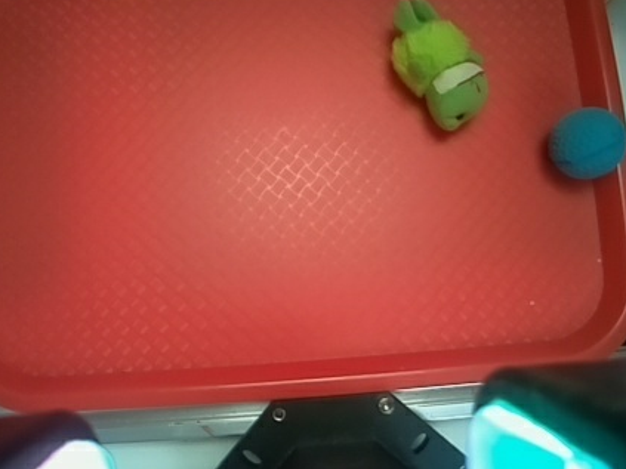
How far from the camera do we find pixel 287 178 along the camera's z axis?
0.975 feet

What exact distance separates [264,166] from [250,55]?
71 mm

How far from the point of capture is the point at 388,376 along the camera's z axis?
26.6cm

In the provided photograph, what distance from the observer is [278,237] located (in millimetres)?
292

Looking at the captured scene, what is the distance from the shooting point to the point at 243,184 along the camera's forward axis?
296mm

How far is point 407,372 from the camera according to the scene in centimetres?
26.8

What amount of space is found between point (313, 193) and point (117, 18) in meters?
0.17

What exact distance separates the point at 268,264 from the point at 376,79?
0.13 meters

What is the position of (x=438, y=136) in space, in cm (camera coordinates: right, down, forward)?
(7.7, -6.0, 30.5)

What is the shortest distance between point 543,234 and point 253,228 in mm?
175

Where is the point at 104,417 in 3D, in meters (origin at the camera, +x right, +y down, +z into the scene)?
(-0.126, 0.110, 0.281)

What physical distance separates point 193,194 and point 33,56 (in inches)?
5.43

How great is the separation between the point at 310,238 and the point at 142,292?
104 mm

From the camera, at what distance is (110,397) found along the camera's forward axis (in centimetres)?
26.4

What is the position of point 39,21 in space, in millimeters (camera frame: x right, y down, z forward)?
(-175, -138, 305)

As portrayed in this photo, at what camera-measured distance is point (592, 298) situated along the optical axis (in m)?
0.29

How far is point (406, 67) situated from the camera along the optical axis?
28.9 cm

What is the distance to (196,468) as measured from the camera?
28.4 cm
